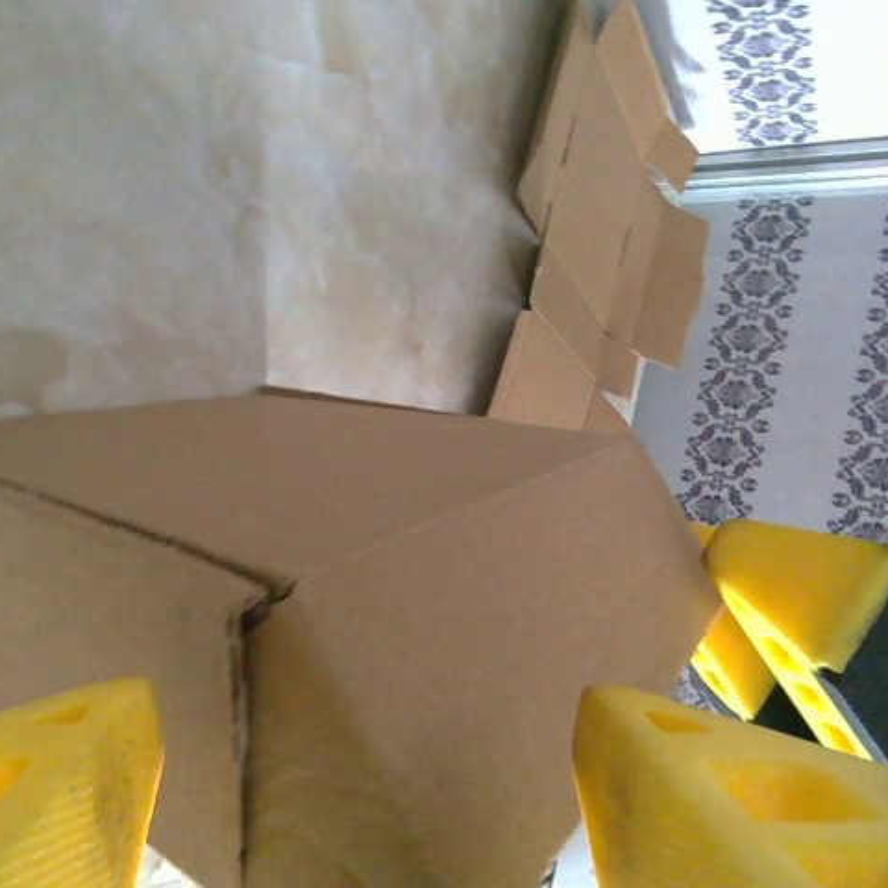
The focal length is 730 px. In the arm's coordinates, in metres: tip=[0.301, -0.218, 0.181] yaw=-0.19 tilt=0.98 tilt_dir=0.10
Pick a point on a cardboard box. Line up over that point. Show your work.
Cardboard box: pixel (413, 583)
Where the gripper would land: (350, 708)
Gap right in the image: about 0.022 m
Gap up in the image: about 0.009 m
Image right, in the arm's axes = (cos(yaw), sin(yaw)) = (cos(-0.19), sin(-0.19)) = (0.982, -0.189)
Image up, in the arm's axes = (-sin(yaw), cos(yaw)) = (0.189, 0.982)
Move = gap right * image right + gap up * image up = 0.022 * (0.982, -0.189) + 0.009 * (0.189, 0.982) = (0.023, 0.005) m
Target = tip + move = (0.301, -0.218) + (0.023, 0.005) = (0.324, -0.213) m
Length of the move = sqrt(0.023^2 + 0.005^2) = 0.024 m
Lined up to begin with (within 0.02 m)? 0.024 >= 0.02, so no
